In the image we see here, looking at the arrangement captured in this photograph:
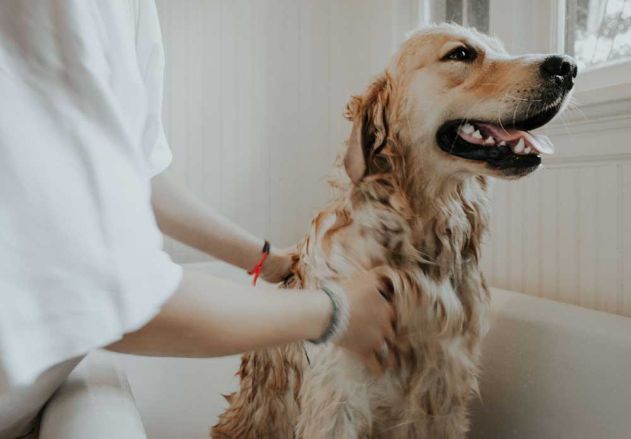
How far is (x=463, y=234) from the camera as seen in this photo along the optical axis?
2.48ft

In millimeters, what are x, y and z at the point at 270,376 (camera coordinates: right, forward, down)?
(-77, 813, 266)

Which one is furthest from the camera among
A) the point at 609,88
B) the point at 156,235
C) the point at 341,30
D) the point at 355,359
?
the point at 341,30

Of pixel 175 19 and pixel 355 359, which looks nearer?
pixel 355 359

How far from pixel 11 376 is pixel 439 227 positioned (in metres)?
0.58

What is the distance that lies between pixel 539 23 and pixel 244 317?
1.12m

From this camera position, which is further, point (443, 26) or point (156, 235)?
point (443, 26)

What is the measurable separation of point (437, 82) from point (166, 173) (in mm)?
562

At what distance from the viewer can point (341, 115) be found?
75.9 inches

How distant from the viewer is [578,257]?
1.07m

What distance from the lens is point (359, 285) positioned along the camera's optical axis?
25.7 inches

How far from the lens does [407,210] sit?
721 millimetres

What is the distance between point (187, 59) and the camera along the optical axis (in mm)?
1970

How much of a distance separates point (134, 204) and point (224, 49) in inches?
71.2

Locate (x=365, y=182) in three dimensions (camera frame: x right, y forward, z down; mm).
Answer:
(77, 742, -58)

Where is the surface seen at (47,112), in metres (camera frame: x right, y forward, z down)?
(-0.19, 0.33, -0.07)

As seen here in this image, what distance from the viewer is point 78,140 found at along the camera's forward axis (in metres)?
0.34

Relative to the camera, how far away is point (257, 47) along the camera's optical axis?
205 cm

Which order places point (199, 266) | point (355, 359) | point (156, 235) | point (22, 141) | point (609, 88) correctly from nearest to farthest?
point (22, 141)
point (156, 235)
point (355, 359)
point (609, 88)
point (199, 266)

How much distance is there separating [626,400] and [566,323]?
17 cm

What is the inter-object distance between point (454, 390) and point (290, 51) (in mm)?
1698

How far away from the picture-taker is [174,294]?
42 cm

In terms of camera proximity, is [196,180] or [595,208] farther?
[196,180]
